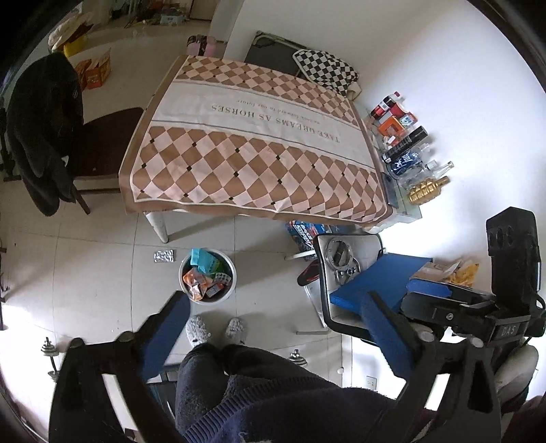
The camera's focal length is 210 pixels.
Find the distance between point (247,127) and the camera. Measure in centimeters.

57.6 cm

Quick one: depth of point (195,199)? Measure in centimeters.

51.5 cm

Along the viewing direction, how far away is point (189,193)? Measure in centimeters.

48.4 cm

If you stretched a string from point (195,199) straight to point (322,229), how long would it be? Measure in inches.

29.4 in

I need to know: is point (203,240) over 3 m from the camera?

No

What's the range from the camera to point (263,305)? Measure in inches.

46.5 in

